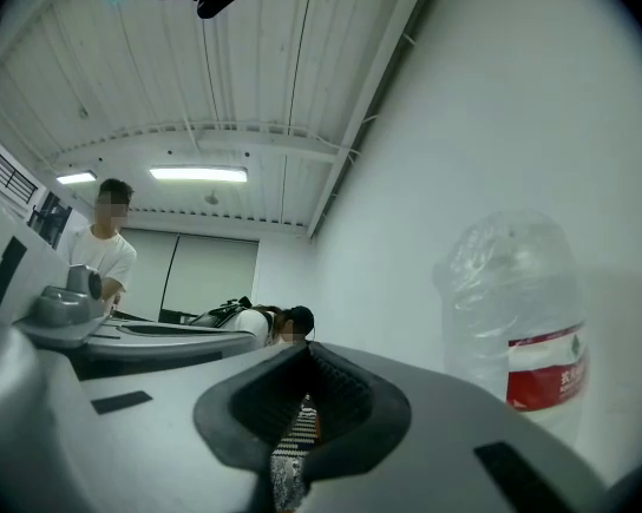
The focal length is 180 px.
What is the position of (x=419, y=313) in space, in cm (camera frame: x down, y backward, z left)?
(24.5, -70.2, -42.7)

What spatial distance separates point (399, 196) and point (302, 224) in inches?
101.60

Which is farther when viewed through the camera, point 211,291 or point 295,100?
point 211,291

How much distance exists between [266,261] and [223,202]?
4.138ft

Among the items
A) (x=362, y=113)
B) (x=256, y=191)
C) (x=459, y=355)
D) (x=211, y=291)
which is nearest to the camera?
(x=459, y=355)

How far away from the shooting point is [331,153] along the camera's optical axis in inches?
63.80

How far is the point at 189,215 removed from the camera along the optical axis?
9.800 ft

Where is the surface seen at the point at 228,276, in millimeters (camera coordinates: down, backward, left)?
(372, -3022, 1695)

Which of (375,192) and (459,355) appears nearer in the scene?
(459,355)

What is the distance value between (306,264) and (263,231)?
102.9cm

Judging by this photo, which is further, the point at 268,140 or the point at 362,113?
the point at 268,140

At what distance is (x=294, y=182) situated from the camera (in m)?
2.28

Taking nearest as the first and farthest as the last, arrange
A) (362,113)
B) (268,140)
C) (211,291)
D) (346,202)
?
(362,113)
(268,140)
(346,202)
(211,291)

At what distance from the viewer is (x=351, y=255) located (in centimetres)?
160.3

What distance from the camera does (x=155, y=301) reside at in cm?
255.7

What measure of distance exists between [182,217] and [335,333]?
11.571ft

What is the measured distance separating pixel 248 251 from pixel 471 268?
341.7 cm

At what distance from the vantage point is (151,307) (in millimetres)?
2506

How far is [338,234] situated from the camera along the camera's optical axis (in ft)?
6.85

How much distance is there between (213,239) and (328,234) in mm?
2338

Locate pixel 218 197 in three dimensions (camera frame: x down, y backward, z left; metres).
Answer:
(-0.958, -2.557, 1.649)

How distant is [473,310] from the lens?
0.720ft

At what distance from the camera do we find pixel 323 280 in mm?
2459
